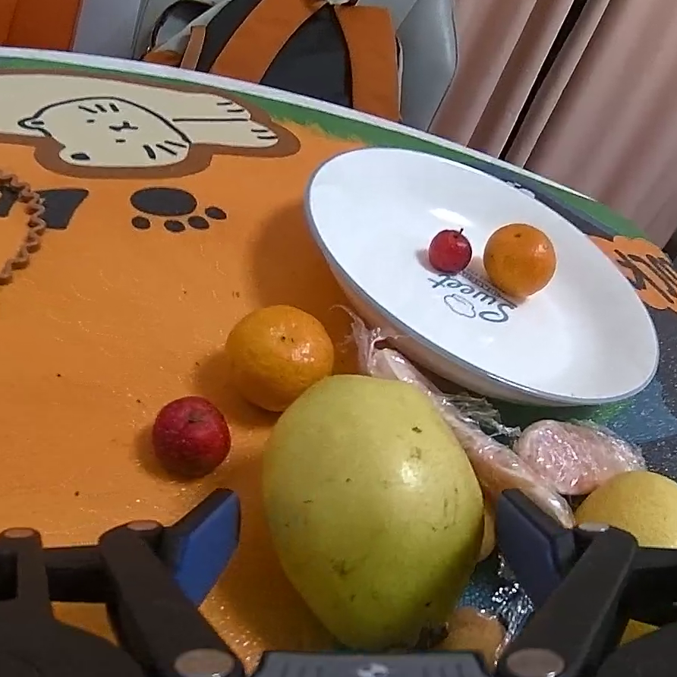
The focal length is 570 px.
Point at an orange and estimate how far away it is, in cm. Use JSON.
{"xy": [281, 350], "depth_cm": 19.5}
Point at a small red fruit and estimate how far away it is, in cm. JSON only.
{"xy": [449, 254], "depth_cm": 31.0}
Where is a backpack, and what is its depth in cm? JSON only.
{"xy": [284, 38], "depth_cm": 64.3}
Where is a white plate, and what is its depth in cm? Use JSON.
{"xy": [580, 340], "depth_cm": 31.2}
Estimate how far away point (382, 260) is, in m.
0.297
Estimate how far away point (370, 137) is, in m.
0.446
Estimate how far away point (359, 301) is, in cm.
22.5
